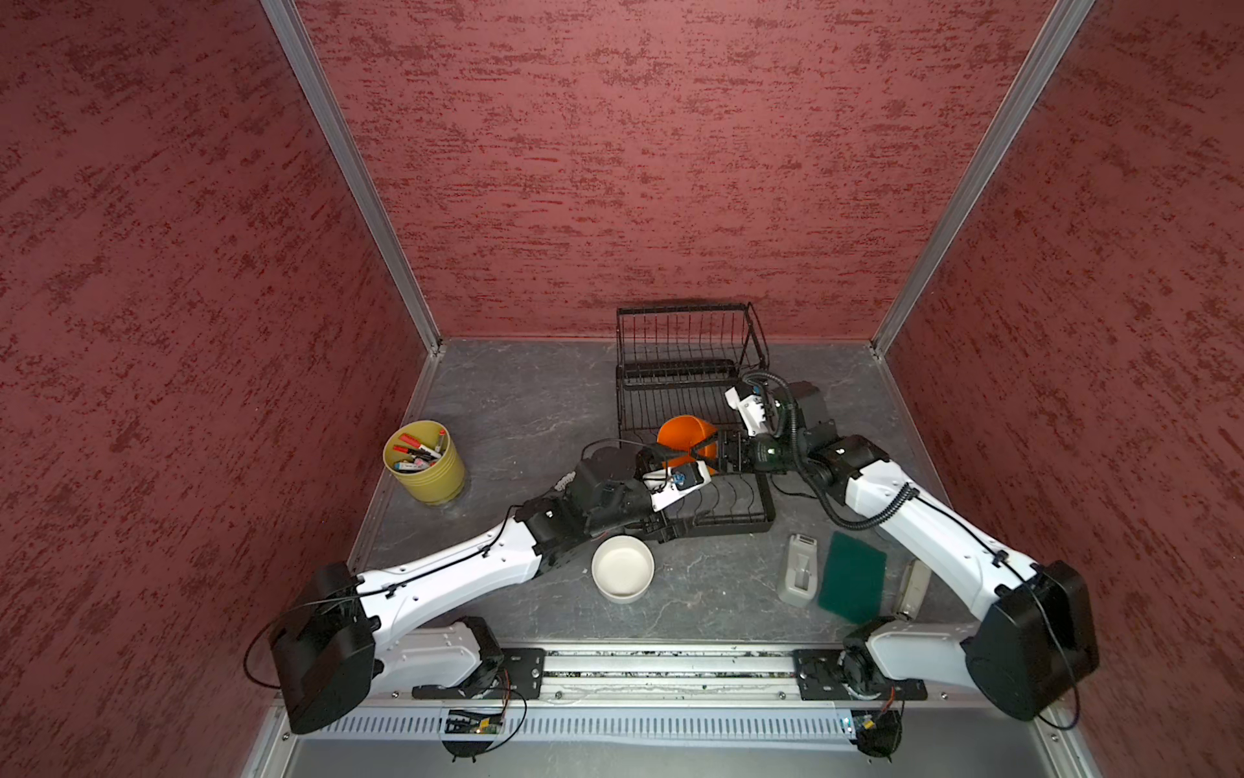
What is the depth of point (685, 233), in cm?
102.1
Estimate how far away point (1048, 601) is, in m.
0.458
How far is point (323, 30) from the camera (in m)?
0.751
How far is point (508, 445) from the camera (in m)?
1.036
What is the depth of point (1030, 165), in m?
0.814
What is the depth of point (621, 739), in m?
0.705
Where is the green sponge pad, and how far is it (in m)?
(852, 581), 0.852 m
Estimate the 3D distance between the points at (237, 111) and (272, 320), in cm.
29.2
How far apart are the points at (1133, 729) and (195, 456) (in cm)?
128.7
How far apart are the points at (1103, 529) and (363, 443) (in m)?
1.275
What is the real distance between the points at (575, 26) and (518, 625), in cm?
97.9
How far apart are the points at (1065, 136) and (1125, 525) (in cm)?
59.9
